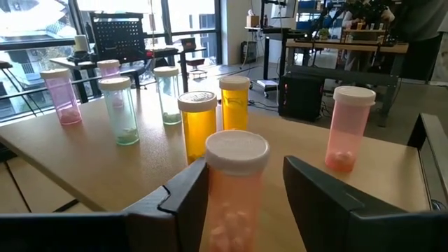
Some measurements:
Numbering them 1 and 2 from the left in this photo, which gets number 1, the pink medicine bottle seen at (x=54, y=76) or the white cap seen at (x=236, y=148)? Answer: The pink medicine bottle
If the pink medicine bottle seen at (x=54, y=76) rolls and bumps the white cap seen at (x=236, y=148), does the white cap seen at (x=236, y=148) get pushed left or right as the camera sees it? Answer: Right
